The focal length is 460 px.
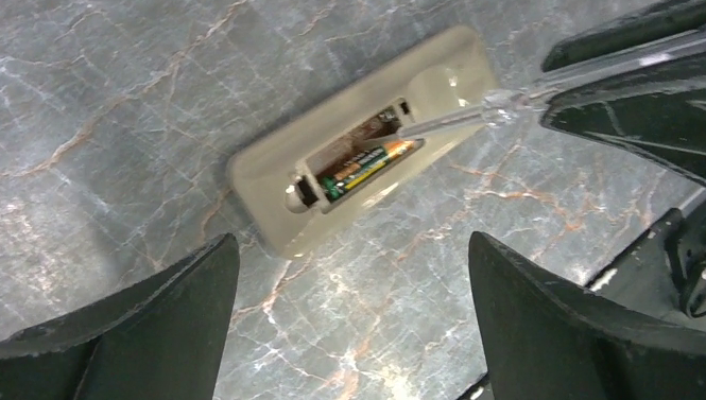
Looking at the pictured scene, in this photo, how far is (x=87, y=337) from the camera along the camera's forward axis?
71 mm

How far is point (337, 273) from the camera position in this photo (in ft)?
0.70

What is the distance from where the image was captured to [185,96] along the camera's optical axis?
0.17 m

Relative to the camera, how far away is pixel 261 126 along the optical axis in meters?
0.19

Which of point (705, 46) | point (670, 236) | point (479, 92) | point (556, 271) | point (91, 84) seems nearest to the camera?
point (705, 46)

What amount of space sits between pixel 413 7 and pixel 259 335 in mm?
165

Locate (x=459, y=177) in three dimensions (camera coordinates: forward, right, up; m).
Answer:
(0.236, 0.055, 0.012)

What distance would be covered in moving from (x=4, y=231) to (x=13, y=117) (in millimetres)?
39

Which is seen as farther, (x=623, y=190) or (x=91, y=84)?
(x=623, y=190)

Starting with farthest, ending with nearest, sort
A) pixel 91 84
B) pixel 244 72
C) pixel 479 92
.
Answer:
pixel 479 92, pixel 244 72, pixel 91 84

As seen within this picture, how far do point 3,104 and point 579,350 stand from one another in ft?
0.59

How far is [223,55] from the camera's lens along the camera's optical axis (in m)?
0.18

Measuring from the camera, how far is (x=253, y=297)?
196 millimetres

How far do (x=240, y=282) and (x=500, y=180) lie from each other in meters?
0.15

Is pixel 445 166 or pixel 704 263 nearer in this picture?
pixel 445 166

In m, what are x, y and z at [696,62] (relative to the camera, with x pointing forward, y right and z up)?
(0.110, 0.084, 0.034)

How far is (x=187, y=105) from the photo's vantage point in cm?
17.6

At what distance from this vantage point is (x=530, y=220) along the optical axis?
0.26 meters

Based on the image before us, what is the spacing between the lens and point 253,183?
0.573ft

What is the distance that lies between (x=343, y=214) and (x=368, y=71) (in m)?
0.07

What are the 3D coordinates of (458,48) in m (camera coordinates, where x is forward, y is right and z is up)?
(0.212, 0.049, 0.071)

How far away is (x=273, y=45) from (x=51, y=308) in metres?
0.13

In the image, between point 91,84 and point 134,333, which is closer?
point 134,333
